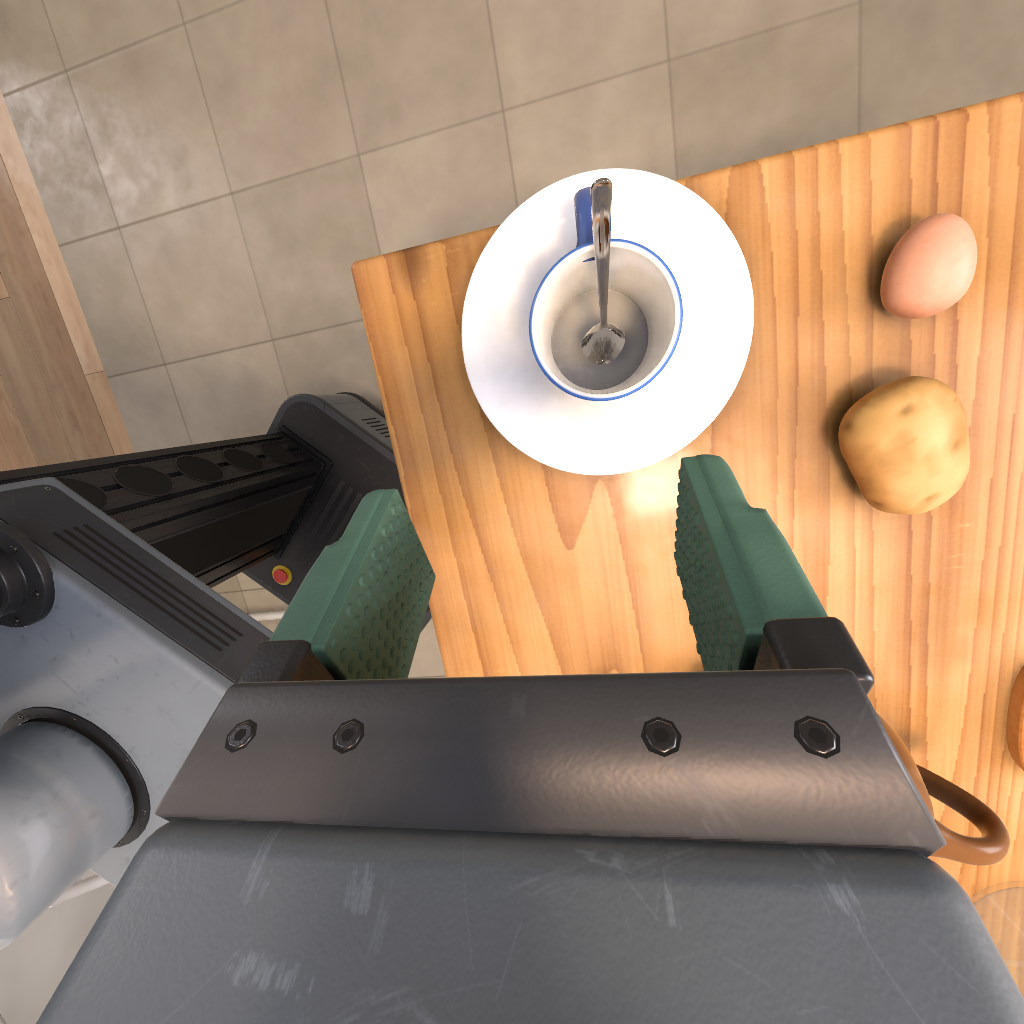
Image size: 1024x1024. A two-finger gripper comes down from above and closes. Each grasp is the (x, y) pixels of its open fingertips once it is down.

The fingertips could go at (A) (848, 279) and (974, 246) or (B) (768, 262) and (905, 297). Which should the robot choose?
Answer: A

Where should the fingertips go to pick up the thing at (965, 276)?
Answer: [[906, 202], [923, 339]]

